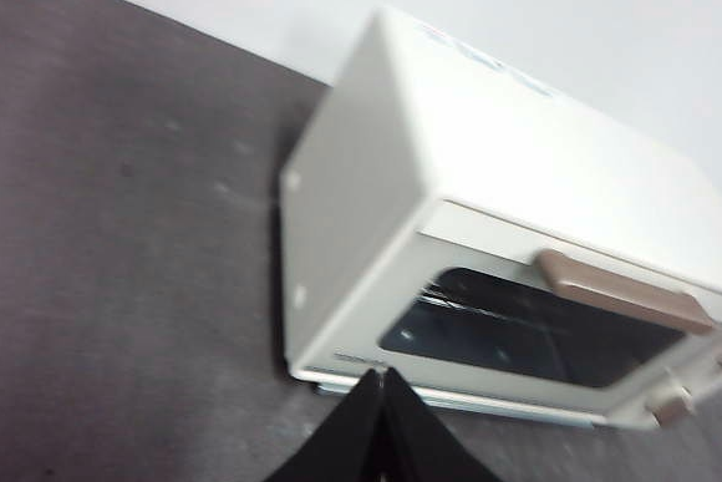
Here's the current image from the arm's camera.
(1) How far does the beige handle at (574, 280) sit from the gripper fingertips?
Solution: 20.3 cm.
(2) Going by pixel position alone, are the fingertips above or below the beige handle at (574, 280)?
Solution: Below.
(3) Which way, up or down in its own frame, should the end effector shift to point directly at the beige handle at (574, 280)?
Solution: Down.
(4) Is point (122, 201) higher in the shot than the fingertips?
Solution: Yes.
